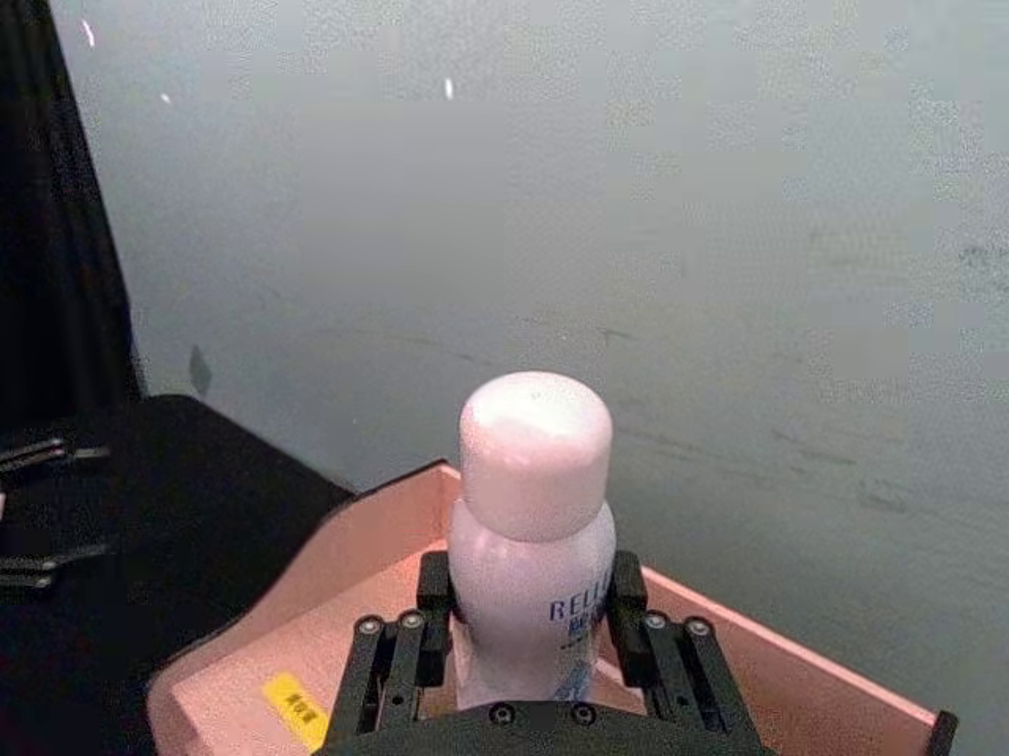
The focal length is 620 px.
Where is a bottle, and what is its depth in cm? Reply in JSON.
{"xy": [530, 534], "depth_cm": 12.8}
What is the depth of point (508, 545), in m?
0.13
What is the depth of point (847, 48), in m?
0.26
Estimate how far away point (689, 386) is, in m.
0.35
